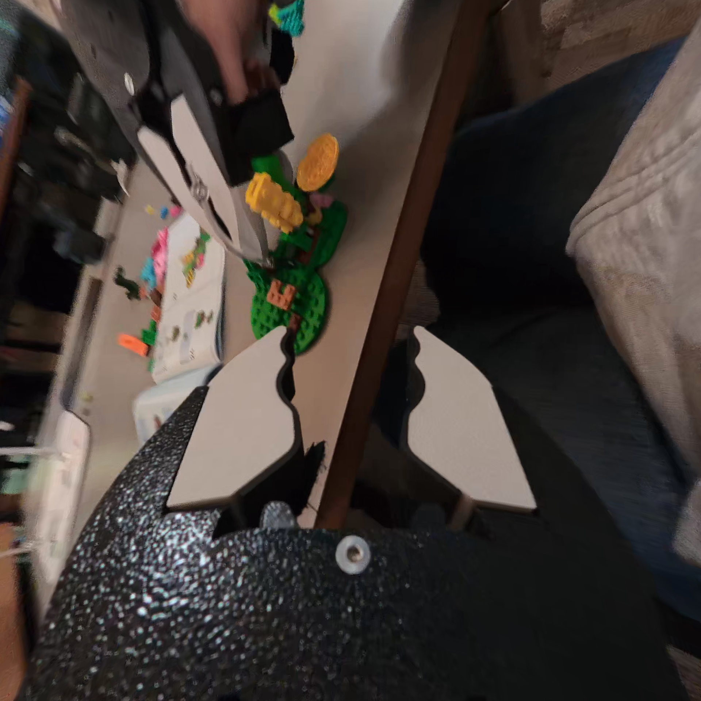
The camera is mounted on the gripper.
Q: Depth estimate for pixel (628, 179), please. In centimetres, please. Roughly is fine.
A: Approximately 14 cm.
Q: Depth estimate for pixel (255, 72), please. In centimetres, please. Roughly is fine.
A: Approximately 17 cm.
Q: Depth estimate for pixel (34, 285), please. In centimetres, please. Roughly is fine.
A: Approximately 137 cm.
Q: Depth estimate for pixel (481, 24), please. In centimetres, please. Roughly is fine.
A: Approximately 18 cm.
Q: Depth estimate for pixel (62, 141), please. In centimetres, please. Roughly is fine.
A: Approximately 48 cm.
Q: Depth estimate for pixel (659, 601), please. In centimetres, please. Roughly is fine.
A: Approximately 21 cm.
